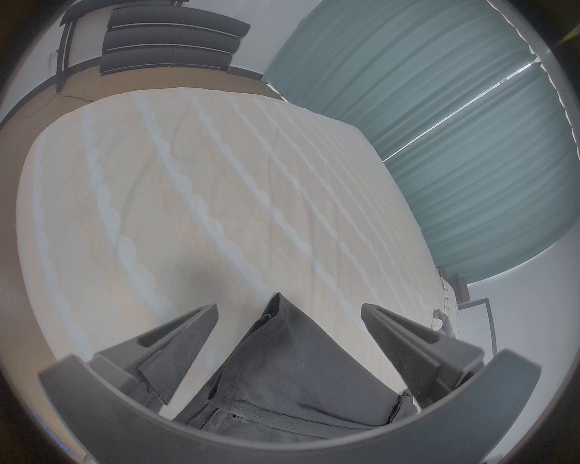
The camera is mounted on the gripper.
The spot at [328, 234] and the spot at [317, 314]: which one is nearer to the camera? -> spot at [317, 314]
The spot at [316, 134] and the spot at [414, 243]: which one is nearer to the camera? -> spot at [316, 134]
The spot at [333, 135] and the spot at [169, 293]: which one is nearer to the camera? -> spot at [169, 293]
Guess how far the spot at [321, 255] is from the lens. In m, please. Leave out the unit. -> 0.221
